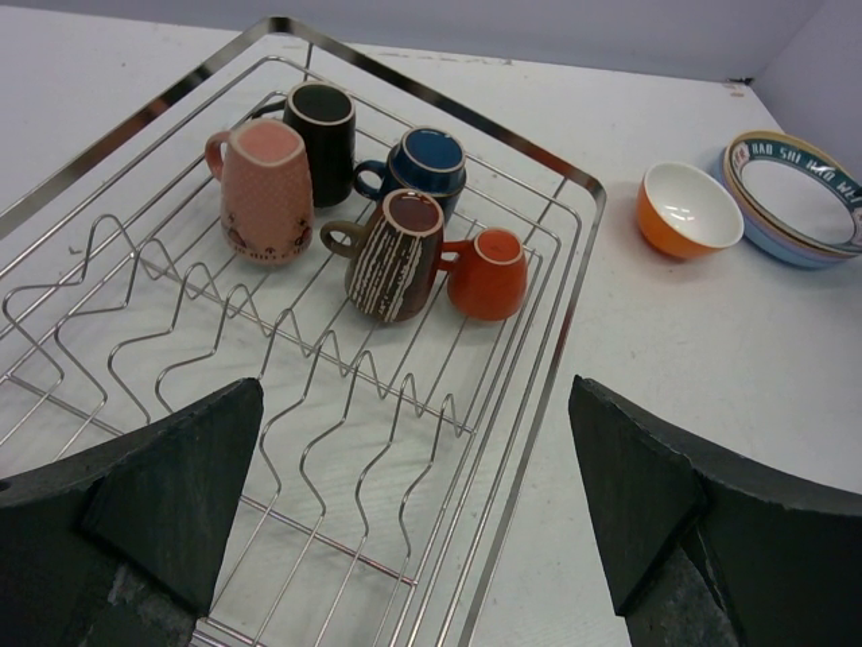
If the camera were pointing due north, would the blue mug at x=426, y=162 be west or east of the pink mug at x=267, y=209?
East.
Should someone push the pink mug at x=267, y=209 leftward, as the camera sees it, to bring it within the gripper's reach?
No.
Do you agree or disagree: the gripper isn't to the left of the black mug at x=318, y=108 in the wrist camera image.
Agree.
